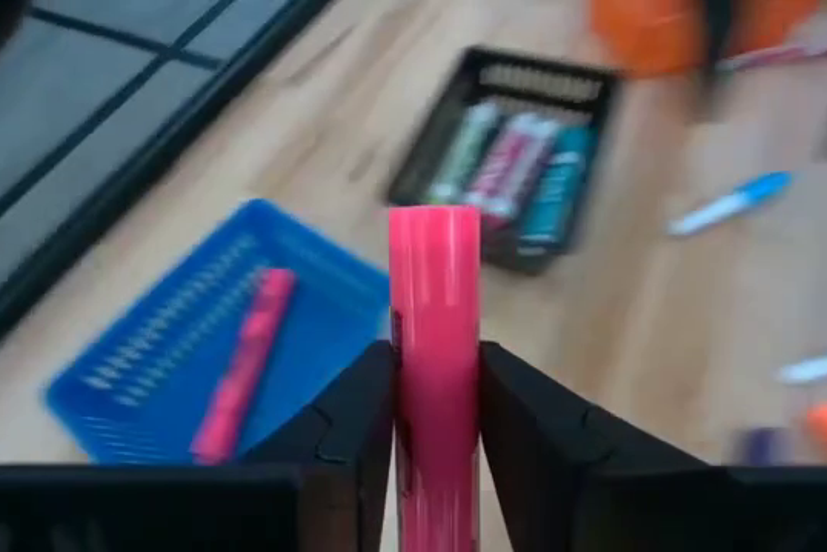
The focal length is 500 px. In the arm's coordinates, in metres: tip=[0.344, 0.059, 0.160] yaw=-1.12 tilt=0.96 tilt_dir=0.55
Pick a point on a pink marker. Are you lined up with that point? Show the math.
Pink marker: at (434, 291)
Where the gripper would land, going straight down: (438, 367)
Offset right in the image ~ 0.000 m
Offset up in the image ~ 0.003 m
Image right, in the arm's axes = (cos(yaw), sin(yaw)) = (cos(-1.12), sin(-1.12)) = (0.436, -0.900)
Image up, in the arm's axes = (-sin(yaw), cos(yaw)) = (0.900, 0.436)
Move = offset right * image right + offset up * image up = 0.000 * (0.436, -0.900) + 0.003 * (0.900, 0.436) = (0.003, 0.001) m
Goal = tip + move = (0.344, 0.059) + (0.003, 0.001) = (0.347, 0.060) m
Distance to move = sqrt(0.003**2 + 0.001**2) = 0.003 m
Lined up (within 0.02 m)? 0.003 < 0.02, so yes
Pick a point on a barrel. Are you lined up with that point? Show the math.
Barrel: at (434, 414)
Where the gripper would land, going straight down: (438, 367)
Offset right in the image ~ -0.002 m
Offset up in the image ~ -0.015 m
Image right, in the arm's axes = (cos(yaw), sin(yaw)) = (cos(-1.12), sin(-1.12)) = (0.436, -0.900)
Image up, in the arm's axes = (-sin(yaw), cos(yaw)) = (0.900, 0.436)
Move = offset right * image right + offset up * image up = -0.002 * (0.436, -0.900) + (-0.015) * (0.900, 0.436) = (-0.014, -0.005) m
Goal = tip + move = (0.344, 0.059) + (-0.014, -0.005) = (0.330, 0.054) m
Distance to move = sqrt((-0.014)**2 + (-0.005)**2) = 0.015 m
Lined up (within 0.02 m)? 0.015 < 0.02, so yes
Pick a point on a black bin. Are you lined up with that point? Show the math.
Black bin: at (512, 145)
Where the gripper would land, going straight down: (438, 367)
Offset right in the image ~ 0.052 m
Offset up in the image ~ 0.227 m
Image right, in the arm's axes = (cos(yaw), sin(yaw)) = (cos(-1.12), sin(-1.12)) = (0.436, -0.900)
Image up, in the arm's axes = (-sin(yaw), cos(yaw)) = (0.900, 0.436)
Move = offset right * image right + offset up * image up = 0.052 * (0.436, -0.900) + 0.227 * (0.900, 0.436) = (0.227, 0.052) m
Goal = tip + move = (0.344, 0.059) + (0.227, 0.052) = (0.571, 0.111) m
Distance to move = sqrt(0.227**2 + 0.052**2) = 0.233 m
Lined up (within 0.02 m)? 0.233 >= 0.02, so no
